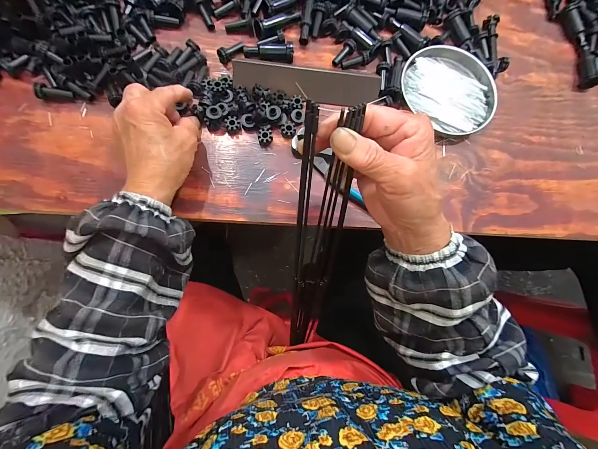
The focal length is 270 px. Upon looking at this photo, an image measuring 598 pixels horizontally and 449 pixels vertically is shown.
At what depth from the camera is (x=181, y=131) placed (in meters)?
0.278

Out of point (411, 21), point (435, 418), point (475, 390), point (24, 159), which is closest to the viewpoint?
point (435, 418)

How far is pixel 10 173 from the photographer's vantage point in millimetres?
310

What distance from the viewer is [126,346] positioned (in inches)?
8.95

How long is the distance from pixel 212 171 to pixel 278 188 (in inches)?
3.33

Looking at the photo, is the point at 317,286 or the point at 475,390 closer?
the point at 475,390

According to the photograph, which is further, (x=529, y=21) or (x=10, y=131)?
(x=529, y=21)

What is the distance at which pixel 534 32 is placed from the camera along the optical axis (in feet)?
1.389

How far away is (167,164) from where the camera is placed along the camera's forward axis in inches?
10.17

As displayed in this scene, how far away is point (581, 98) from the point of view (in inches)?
15.83

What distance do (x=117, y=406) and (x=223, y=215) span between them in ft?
0.646

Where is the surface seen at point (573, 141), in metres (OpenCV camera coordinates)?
(0.397, -0.120, 0.388)

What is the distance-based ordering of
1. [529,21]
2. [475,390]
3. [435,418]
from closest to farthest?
1. [435,418]
2. [475,390]
3. [529,21]

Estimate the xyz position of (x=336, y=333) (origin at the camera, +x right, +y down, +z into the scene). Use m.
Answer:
(0.078, 0.226, 0.556)

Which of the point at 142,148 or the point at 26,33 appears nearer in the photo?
the point at 142,148

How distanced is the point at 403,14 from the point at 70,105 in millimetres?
462

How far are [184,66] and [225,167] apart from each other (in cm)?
14.2

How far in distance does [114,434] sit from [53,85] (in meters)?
0.386

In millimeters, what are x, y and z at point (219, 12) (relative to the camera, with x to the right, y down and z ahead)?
(-109, -289, 366)

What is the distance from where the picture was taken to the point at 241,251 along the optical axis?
1.057 m

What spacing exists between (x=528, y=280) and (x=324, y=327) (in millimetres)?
1163

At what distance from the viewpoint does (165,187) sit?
0.263 metres

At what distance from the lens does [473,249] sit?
244mm
